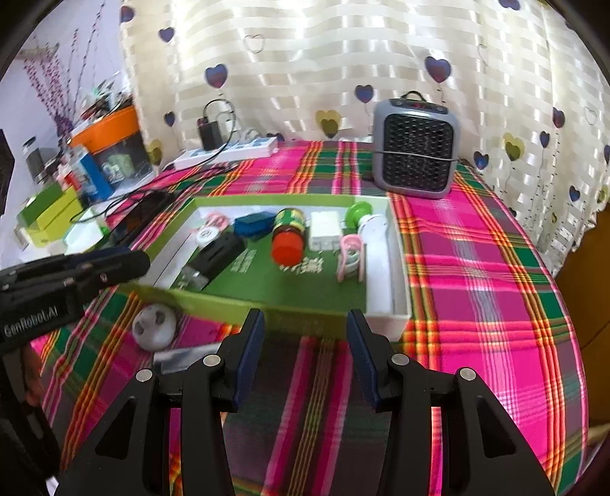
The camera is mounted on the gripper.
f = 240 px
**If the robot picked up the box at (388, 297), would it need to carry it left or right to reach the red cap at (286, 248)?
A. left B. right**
A

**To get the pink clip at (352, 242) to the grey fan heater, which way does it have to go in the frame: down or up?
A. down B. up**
B

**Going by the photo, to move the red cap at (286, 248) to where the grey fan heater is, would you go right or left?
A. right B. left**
A

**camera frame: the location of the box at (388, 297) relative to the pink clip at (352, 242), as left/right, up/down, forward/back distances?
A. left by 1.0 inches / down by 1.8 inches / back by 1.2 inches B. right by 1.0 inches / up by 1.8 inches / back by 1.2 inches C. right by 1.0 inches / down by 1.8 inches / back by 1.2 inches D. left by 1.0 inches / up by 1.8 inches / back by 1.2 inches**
C

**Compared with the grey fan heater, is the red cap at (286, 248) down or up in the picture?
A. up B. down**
B

